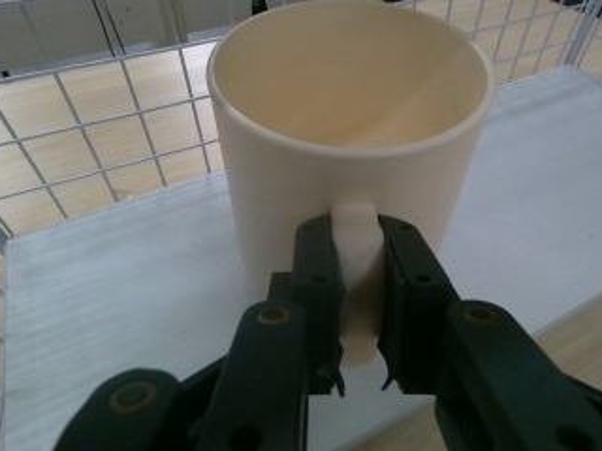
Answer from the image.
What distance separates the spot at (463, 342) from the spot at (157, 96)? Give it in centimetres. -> Around 30.6 cm, point to point.
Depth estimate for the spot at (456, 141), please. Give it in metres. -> Roughly 0.094 m from the viewpoint.
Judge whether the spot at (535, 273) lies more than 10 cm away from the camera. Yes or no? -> yes
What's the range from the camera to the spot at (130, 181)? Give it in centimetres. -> 24.2 cm, roughly.
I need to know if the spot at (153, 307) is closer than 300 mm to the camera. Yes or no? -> yes
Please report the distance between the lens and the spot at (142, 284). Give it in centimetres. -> 17.8 cm, roughly.
